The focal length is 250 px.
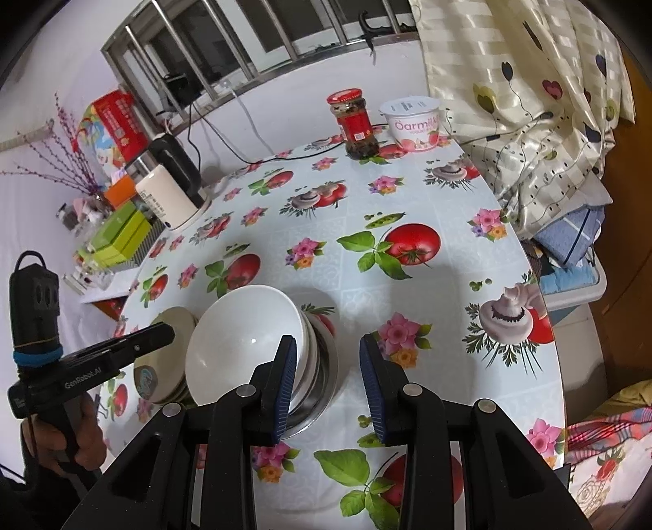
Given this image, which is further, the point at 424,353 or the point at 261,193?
the point at 261,193

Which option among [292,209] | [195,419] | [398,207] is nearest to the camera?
[195,419]

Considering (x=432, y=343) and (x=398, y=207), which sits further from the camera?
(x=398, y=207)

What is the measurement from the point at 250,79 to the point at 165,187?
1.294 ft

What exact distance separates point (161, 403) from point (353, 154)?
51.4cm

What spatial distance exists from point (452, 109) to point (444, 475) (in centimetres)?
65.4

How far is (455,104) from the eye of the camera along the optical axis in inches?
16.68

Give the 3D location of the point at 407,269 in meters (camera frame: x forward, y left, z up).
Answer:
(0.264, -0.090, 0.009)

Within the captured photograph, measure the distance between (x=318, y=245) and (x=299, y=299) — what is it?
85 millimetres

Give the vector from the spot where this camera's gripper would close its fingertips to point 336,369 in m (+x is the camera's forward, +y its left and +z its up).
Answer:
(0.065, -0.008, -0.038)

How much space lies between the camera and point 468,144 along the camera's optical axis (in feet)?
1.522

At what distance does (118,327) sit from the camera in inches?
17.20

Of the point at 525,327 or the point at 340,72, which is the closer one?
the point at 525,327

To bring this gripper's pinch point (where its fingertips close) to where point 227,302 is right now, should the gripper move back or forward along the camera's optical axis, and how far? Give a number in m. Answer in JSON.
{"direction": "forward", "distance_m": 0.072}

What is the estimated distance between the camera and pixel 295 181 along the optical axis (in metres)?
0.481

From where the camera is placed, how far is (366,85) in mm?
516

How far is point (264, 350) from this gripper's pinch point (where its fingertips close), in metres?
0.094

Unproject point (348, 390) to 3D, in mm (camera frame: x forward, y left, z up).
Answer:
(211, -21, -103)

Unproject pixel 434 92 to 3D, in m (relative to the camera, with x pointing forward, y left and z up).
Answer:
(0.440, -0.262, 0.444)

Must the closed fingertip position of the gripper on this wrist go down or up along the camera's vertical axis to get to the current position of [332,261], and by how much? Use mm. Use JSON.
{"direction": "up", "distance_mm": 56}

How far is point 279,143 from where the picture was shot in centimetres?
69.2

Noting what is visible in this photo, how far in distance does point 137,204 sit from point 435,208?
0.872m

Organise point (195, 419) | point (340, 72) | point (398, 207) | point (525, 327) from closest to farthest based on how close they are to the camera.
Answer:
1. point (195, 419)
2. point (525, 327)
3. point (398, 207)
4. point (340, 72)

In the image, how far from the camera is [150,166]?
1.458ft

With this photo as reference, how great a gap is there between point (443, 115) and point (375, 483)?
2.247 ft

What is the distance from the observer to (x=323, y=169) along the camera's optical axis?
469 millimetres

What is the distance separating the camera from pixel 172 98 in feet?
1.814
